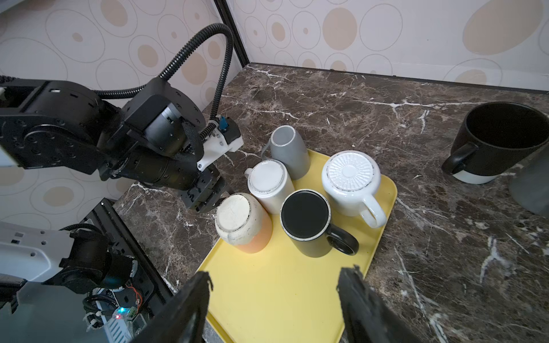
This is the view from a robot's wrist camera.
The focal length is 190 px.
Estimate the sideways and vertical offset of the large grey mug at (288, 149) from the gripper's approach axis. right: 0.033 m; down: 0.050 m
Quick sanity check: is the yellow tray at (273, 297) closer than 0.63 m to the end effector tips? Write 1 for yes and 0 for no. 1
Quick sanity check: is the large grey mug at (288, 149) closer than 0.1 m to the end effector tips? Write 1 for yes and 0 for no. 0
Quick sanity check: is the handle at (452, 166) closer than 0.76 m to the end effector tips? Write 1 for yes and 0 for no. 1
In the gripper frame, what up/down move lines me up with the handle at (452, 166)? down: 0.041 m
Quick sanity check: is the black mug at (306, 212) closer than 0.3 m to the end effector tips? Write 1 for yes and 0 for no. 1
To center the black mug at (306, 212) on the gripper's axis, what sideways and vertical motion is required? right: 0.052 m; down: 0.103 m
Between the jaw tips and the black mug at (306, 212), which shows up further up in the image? the black mug at (306, 212)
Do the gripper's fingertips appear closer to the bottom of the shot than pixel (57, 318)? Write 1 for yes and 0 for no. 0
